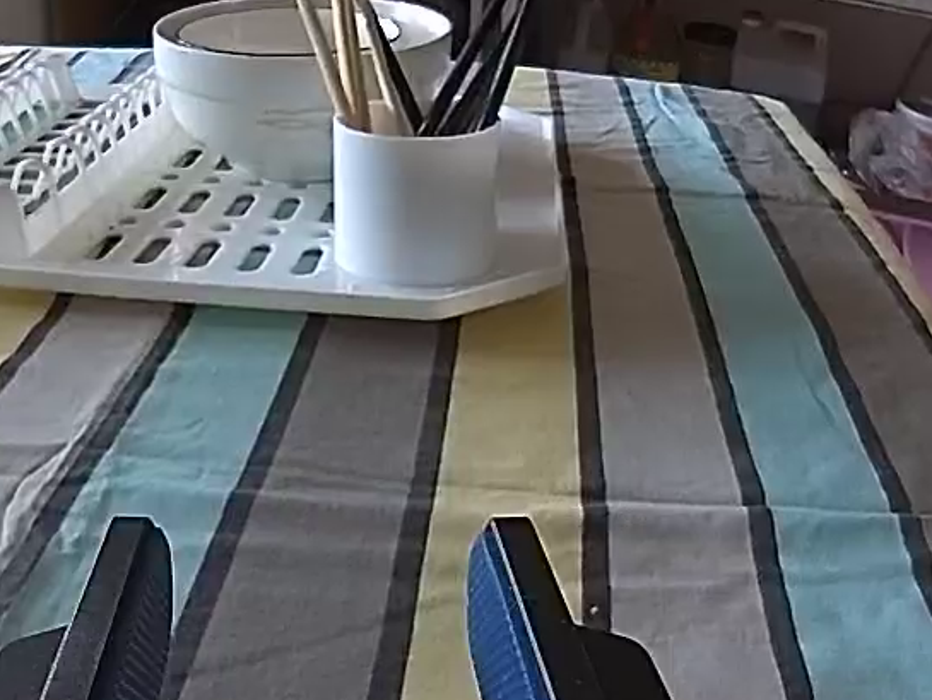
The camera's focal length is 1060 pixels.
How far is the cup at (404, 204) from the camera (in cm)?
41.2
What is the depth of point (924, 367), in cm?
37.3
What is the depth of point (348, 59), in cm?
43.1
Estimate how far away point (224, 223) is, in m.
0.481
